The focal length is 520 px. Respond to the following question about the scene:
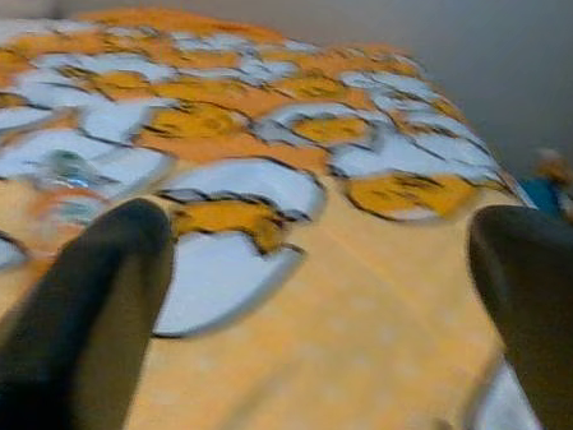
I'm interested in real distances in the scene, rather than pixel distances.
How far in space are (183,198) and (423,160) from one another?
276 mm

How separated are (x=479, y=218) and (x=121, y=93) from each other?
699mm

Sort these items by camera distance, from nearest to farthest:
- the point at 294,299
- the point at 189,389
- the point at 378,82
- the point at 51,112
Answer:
the point at 189,389 → the point at 294,299 → the point at 51,112 → the point at 378,82

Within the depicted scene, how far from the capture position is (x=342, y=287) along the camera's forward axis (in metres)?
0.36

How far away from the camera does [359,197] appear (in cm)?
48.1

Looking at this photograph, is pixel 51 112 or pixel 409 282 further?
pixel 51 112

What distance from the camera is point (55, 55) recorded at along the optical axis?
0.89 meters

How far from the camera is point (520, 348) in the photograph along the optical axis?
90 millimetres

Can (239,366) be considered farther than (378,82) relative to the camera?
No

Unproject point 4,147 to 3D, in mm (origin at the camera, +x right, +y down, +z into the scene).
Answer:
(-284, -68, 518)

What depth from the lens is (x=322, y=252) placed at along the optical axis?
39.5 cm

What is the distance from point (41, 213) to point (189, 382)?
6.39 inches

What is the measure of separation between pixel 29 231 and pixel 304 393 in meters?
0.23

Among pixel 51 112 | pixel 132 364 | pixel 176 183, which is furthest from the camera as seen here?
pixel 51 112

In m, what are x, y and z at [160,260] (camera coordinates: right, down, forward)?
(-0.023, 0.008, 0.097)

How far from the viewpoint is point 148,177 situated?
0.47 meters

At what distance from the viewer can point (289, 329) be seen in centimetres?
32.1

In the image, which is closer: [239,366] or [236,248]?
[239,366]

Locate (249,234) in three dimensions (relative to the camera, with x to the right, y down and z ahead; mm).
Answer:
(-29, 15, 409)

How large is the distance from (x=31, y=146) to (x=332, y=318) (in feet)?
1.23

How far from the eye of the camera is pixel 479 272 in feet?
0.34

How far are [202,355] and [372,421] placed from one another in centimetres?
9.7

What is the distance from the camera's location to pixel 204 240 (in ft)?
1.30
